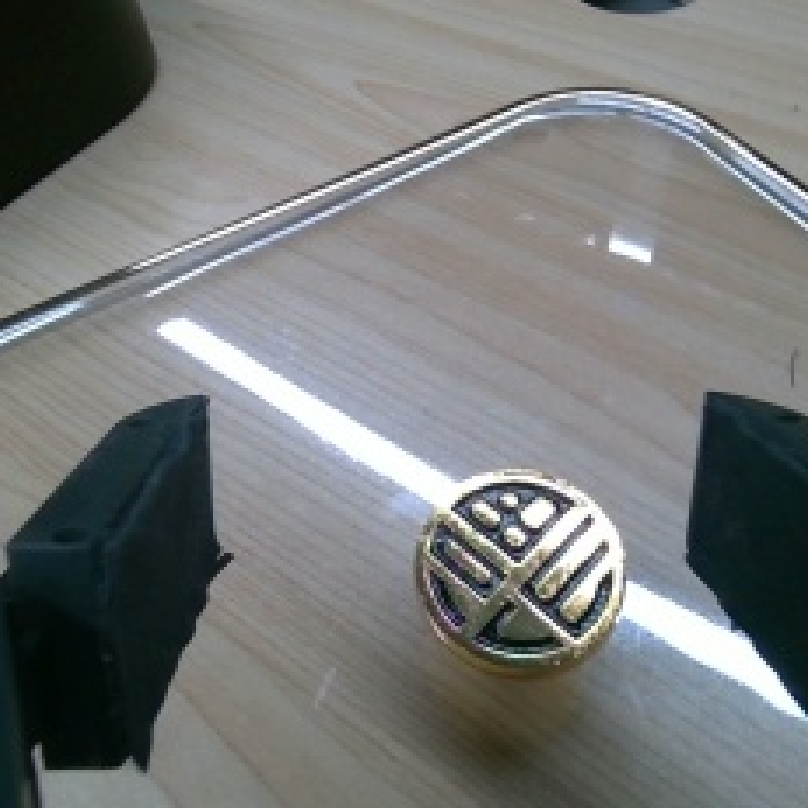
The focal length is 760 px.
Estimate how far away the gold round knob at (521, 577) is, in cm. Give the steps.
Physical span ~ 3.2 cm
Edges: (521, 470), (521, 673)
Apparent span = 673 - 470 = 203 px
Depth = focal length * physical span / apparent span = 760 * 3.2 / 203 = 12.0 cm
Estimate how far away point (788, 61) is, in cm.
23.5
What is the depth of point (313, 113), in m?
0.239
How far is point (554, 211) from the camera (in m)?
0.205
